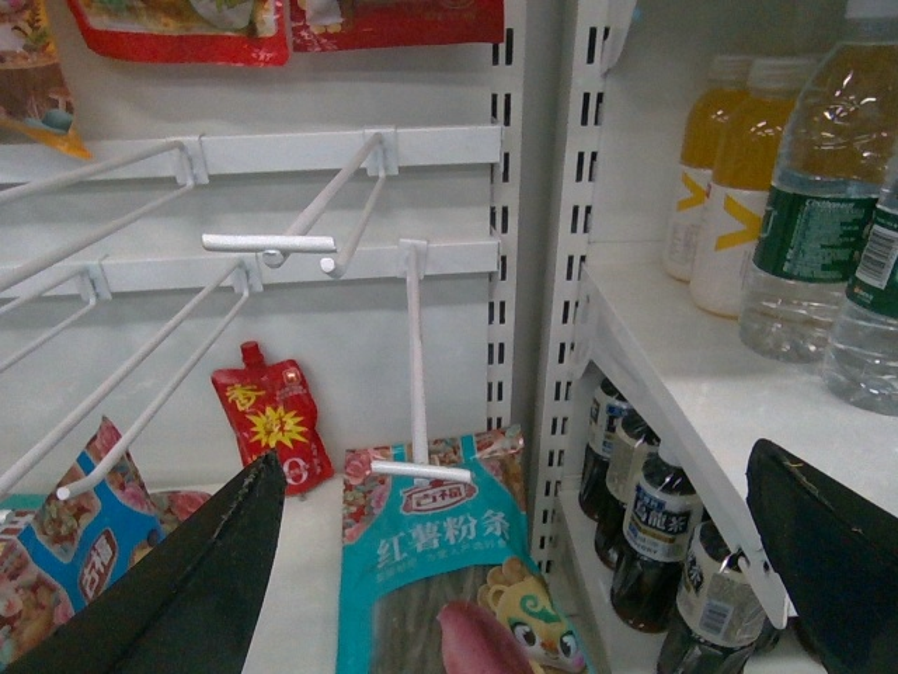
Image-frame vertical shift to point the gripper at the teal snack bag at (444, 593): Down
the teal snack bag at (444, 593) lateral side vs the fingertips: Left
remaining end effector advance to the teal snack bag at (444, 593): 21.9 cm
